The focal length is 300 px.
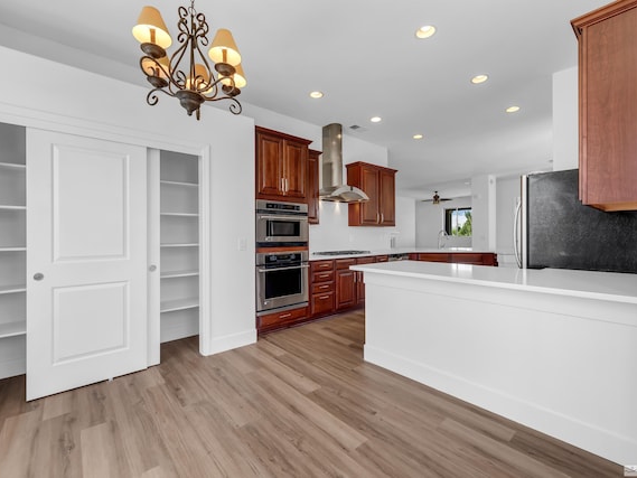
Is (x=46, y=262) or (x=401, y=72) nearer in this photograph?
(x=46, y=262)

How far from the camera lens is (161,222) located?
329 centimetres

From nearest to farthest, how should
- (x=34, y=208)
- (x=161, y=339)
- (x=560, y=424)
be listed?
(x=560, y=424)
(x=34, y=208)
(x=161, y=339)

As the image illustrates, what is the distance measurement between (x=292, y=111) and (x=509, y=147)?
14.5ft

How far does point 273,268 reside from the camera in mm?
3581

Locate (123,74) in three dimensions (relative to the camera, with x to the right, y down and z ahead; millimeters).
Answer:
(-1967, -1659, 2945)

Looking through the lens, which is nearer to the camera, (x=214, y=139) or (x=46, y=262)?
(x=46, y=262)

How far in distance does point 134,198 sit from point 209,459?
211cm

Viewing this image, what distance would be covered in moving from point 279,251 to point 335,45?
223 cm

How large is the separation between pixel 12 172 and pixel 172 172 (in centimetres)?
130

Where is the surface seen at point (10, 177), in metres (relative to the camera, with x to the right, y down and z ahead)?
(-2.60, -0.52, 2.44)

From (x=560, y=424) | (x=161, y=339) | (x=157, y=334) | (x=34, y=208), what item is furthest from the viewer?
(x=161, y=339)

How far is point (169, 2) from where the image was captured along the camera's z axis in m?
2.12

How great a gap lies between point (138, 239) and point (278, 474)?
2149 millimetres

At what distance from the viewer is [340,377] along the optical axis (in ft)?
8.07

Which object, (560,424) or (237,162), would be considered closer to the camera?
(560,424)

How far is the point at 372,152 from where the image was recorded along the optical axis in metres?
5.70

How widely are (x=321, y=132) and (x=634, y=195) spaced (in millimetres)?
3861

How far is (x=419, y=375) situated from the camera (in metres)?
2.37

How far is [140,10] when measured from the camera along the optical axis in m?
2.21

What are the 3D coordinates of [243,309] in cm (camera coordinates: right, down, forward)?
(-83, 78, 325)

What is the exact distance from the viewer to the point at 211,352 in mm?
2953

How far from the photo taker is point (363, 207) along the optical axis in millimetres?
5206
